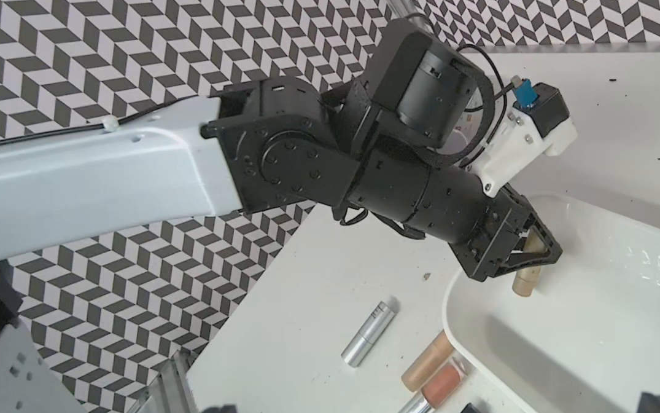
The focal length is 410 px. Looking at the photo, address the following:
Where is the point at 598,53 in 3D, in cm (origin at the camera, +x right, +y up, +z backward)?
(35.9, 19.0, -48.4)

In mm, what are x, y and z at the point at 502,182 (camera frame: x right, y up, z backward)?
(139, 18, -309)

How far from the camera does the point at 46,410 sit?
400 millimetres

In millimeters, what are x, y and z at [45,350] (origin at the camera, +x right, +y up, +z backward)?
(-397, -189, -690)

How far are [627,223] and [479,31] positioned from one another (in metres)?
0.490

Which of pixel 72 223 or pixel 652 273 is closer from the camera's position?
pixel 72 223

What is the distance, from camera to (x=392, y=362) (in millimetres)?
452

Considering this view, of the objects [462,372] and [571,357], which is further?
[462,372]

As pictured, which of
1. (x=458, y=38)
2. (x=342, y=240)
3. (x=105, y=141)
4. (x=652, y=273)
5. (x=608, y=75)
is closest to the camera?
(x=105, y=141)

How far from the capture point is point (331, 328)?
0.543 m

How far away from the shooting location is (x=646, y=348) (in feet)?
0.964

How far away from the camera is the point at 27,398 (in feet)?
1.252

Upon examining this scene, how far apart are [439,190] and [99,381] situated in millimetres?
673

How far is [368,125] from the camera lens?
0.851ft

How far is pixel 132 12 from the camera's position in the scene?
0.614 meters

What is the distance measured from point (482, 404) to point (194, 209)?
0.290 meters

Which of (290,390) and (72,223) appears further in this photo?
(290,390)

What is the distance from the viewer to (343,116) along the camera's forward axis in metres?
0.273

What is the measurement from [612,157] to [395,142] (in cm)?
28.7

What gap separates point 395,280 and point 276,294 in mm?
222

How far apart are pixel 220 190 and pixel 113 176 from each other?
2.22 inches

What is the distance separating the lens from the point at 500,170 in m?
0.307

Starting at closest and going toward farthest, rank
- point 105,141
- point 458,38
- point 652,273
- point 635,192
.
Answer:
point 105,141
point 652,273
point 635,192
point 458,38
